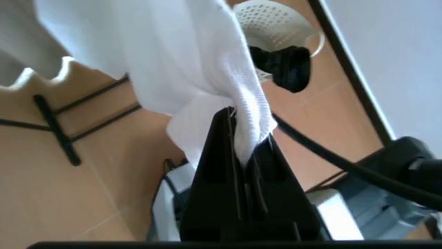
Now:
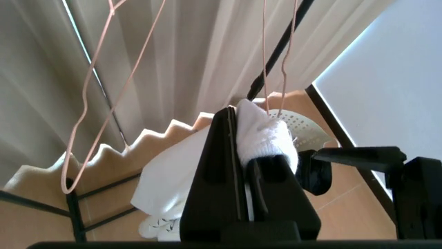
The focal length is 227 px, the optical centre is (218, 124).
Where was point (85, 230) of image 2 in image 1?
[71, 141]
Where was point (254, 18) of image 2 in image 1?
out of view
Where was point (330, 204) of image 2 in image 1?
[309, 101]
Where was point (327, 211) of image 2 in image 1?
[306, 108]
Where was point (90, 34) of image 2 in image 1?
out of view
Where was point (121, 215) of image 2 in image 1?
[103, 126]
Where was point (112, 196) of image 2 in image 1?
[90, 109]
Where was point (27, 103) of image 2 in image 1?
out of view
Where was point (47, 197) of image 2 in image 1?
[21, 115]
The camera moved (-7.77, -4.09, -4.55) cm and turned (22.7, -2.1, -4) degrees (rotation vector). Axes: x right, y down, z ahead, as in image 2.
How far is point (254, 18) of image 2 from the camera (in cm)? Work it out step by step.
Match in image 1: out of view, so can't triangulate
Depth ≈ 83.8 cm
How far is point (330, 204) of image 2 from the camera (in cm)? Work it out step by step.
Match in image 1: (309, 101)
Lens distortion: small
With the camera's turn undone = (309, 101) rotated by (-22.7, 2.1, 4) degrees = (322, 201)
Shift in x = 322 - 330 = -8 px, too small to triangulate
Depth ≈ 144.9 cm
